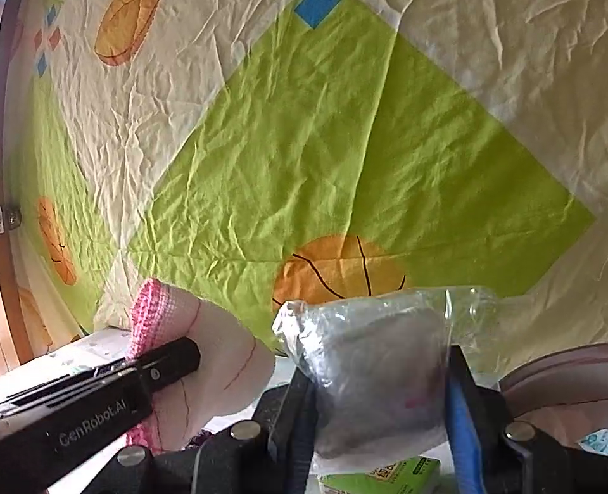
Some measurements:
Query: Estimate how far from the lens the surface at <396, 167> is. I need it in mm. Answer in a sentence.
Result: The camera is 326 millimetres from the surface at <396, 167>.
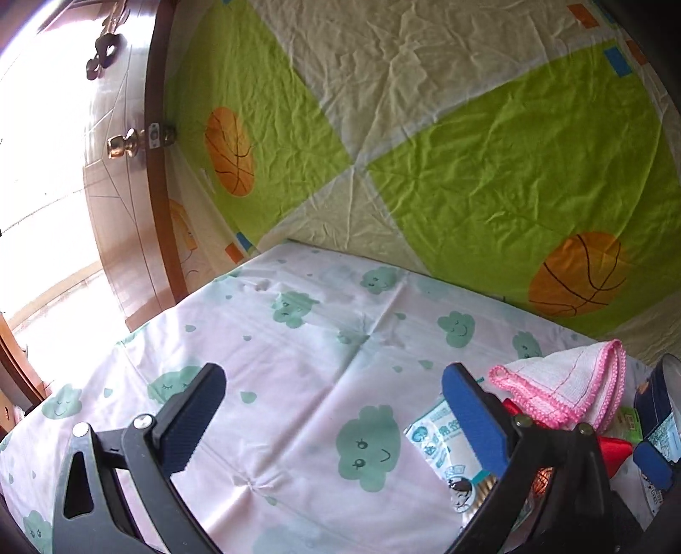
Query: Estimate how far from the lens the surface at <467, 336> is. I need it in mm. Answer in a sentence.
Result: The camera is 257 millimetres from the surface at <467, 336>.
